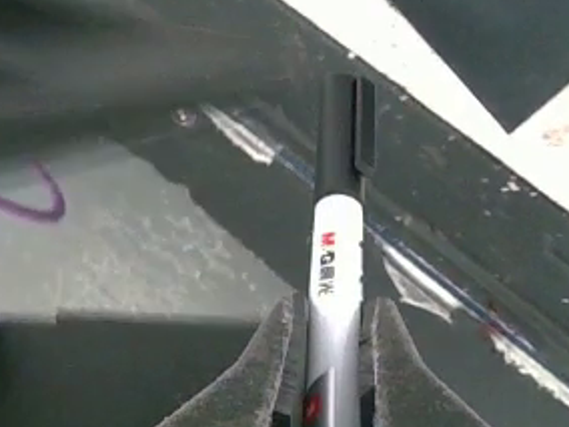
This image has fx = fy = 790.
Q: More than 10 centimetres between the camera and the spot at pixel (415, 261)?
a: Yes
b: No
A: a
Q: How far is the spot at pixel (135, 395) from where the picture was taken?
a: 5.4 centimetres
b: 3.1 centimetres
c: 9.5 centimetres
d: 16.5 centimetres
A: d
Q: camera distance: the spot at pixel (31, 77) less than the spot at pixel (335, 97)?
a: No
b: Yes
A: b
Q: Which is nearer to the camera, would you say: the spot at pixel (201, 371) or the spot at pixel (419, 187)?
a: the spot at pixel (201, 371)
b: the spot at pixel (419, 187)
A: a
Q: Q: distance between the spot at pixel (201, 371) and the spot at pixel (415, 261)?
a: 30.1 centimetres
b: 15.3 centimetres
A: b
